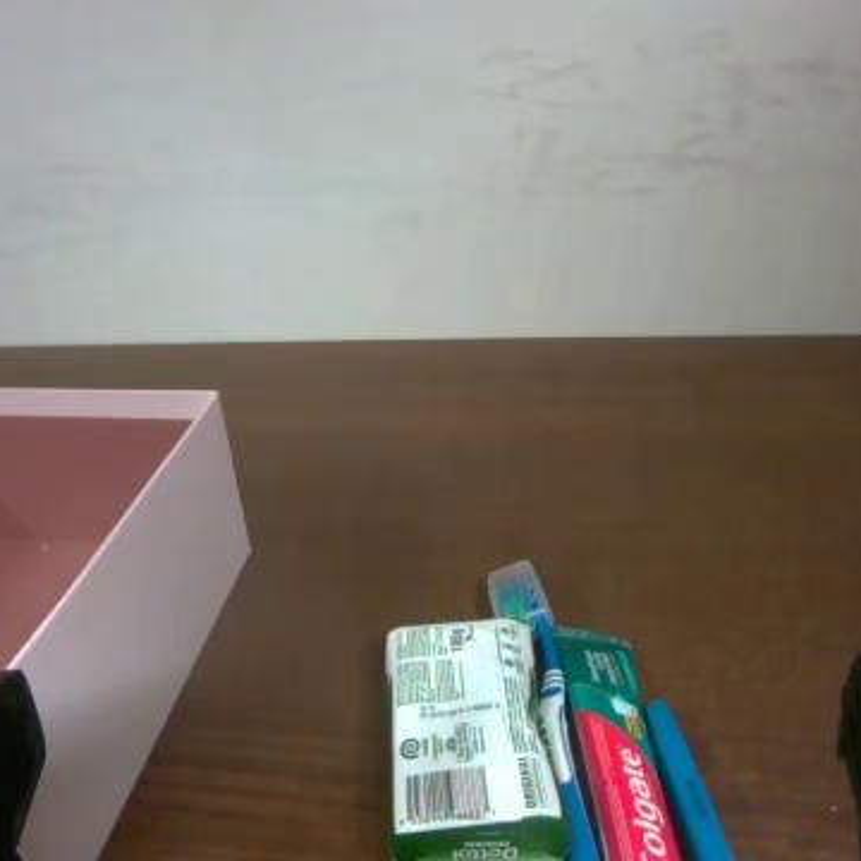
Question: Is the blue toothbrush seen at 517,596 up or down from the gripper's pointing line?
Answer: down

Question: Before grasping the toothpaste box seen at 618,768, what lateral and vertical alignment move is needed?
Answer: right: 6.9 centimeters / down: 14.1 centimeters

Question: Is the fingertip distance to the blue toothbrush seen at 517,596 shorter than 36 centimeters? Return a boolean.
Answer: true

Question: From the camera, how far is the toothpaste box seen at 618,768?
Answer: 26.0 centimeters

